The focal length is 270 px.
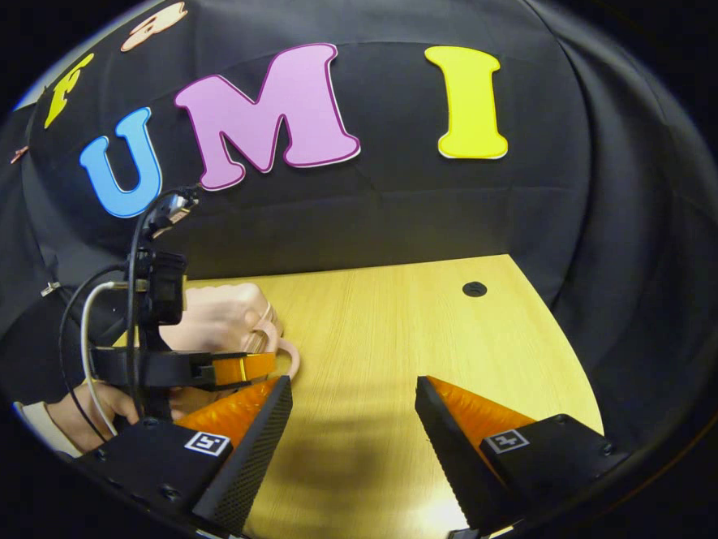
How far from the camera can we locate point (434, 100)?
1.273 ft

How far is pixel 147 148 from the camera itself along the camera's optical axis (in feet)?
1.271

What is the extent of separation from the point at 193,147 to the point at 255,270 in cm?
41.6

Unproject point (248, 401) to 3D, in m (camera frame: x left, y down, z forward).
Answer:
(0.054, 0.075, 0.106)

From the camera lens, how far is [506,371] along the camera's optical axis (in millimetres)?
345

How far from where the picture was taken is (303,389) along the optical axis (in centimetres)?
38.6

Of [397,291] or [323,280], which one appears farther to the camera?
[323,280]

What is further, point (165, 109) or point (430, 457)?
point (165, 109)

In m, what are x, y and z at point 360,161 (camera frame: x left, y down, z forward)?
(-0.005, -0.244, 0.476)

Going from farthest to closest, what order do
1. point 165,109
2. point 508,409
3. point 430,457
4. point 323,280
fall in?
point 323,280
point 165,109
point 430,457
point 508,409

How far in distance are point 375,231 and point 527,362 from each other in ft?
1.470

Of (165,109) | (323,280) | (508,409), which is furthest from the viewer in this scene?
(323,280)

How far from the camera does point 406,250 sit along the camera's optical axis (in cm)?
63.6

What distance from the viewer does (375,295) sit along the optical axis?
1.937ft

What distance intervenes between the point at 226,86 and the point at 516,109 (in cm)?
60.2

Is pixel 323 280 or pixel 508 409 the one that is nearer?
pixel 508 409

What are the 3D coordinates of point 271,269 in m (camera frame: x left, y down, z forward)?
(0.241, -0.001, 0.688)

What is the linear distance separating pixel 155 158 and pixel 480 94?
2.414ft

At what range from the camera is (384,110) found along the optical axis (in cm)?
40.7

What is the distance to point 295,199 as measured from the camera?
0.531 meters

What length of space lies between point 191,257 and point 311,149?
495mm

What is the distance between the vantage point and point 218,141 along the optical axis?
41.6 centimetres

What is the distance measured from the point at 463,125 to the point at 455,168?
4.33 inches
